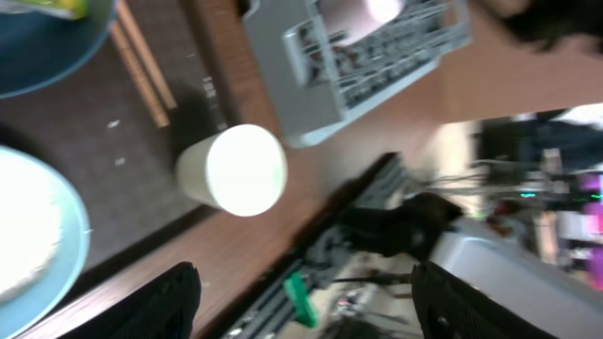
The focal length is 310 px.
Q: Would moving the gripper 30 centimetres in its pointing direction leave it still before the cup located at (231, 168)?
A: No
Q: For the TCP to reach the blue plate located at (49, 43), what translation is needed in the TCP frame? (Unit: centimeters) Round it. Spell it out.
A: Left by eighteen centimetres; up by six centimetres; forward by seventeen centimetres
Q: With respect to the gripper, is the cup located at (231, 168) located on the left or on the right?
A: Left
